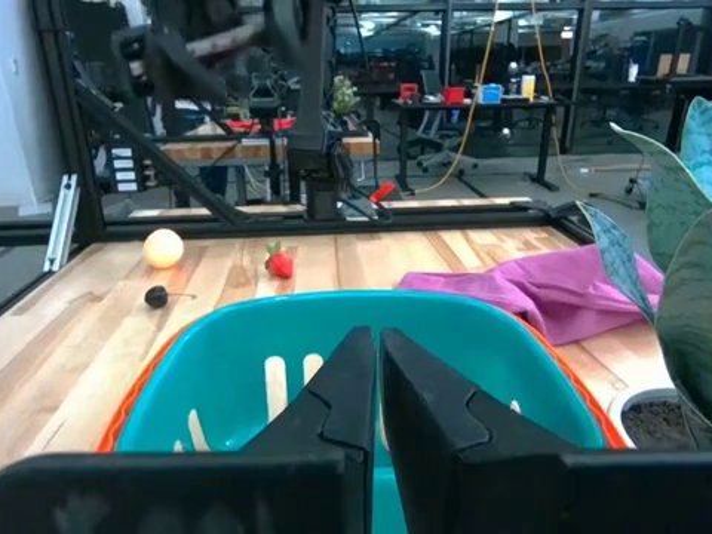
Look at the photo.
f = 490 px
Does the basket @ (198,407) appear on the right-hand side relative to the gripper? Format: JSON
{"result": false}

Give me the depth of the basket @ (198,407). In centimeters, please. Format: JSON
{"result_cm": 30.2}

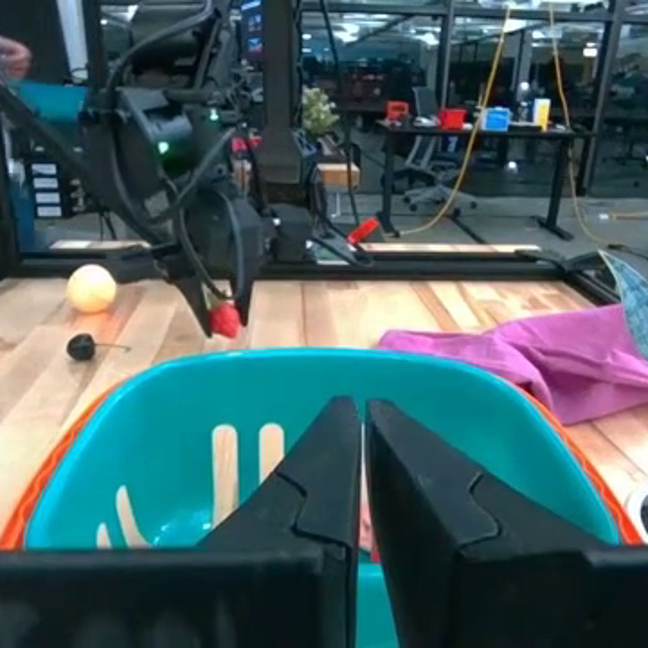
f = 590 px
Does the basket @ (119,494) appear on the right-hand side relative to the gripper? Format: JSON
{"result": false}

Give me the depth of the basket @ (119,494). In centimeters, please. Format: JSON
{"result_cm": 29.2}

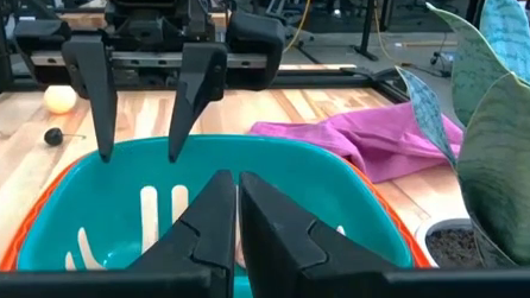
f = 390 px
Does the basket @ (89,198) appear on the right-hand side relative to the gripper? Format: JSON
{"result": false}

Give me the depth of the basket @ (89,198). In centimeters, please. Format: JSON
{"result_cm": 30.1}

